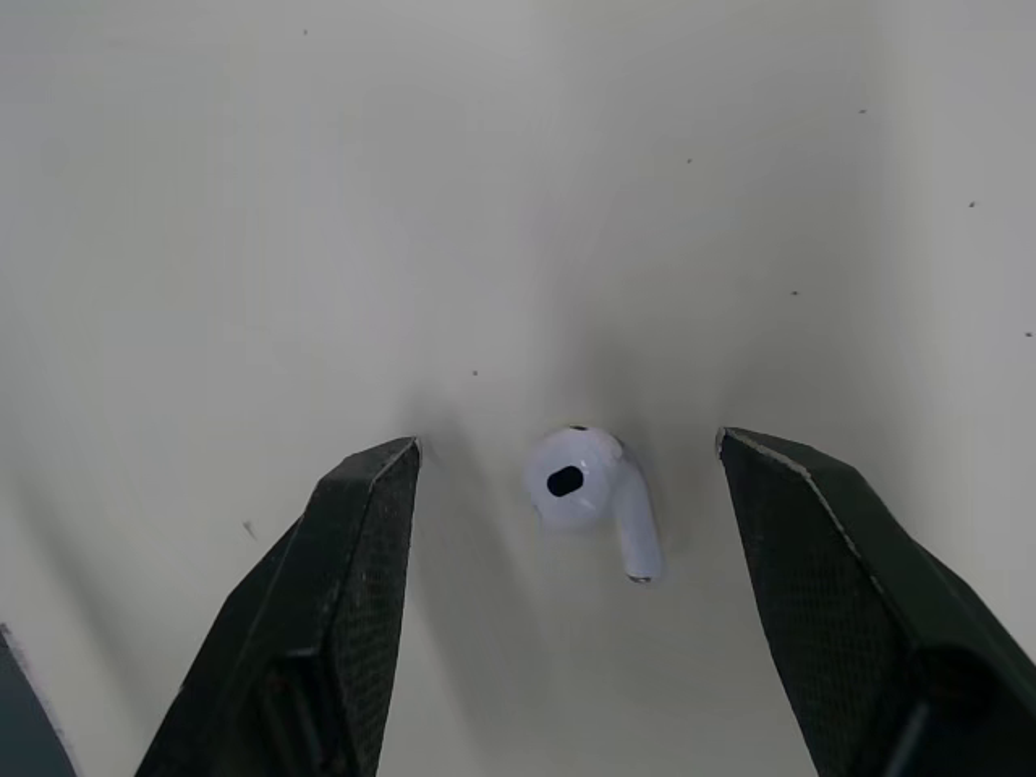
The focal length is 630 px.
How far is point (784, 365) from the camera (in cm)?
10.4
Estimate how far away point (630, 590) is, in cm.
11.2
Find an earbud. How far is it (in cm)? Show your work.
Position in the image: (585, 478)
Opposite edges: (562, 529), (644, 483)
Size in the image = √((644 − 562)² + (529 − 483)²) = 94 px
True size ≈ 1.6 cm
Depth = focal length × true size ÷ size in the image = 630 × 1.6 ÷ 94 = 10.7 cm
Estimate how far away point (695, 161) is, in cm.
9.6
